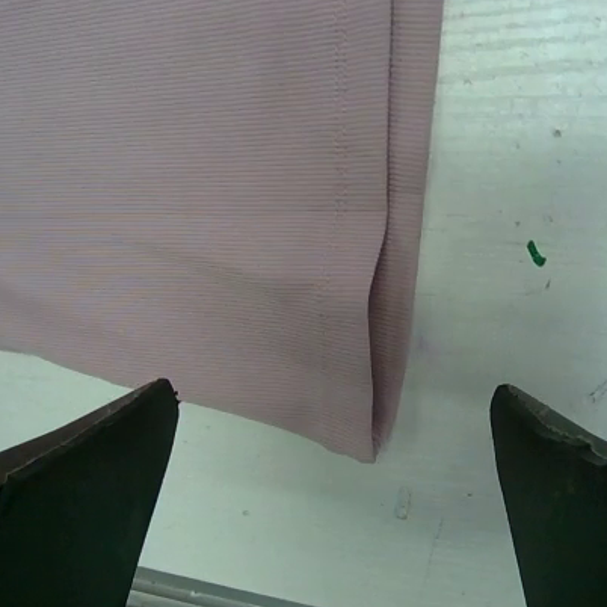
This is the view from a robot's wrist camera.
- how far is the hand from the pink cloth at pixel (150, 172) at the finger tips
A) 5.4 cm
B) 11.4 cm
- B
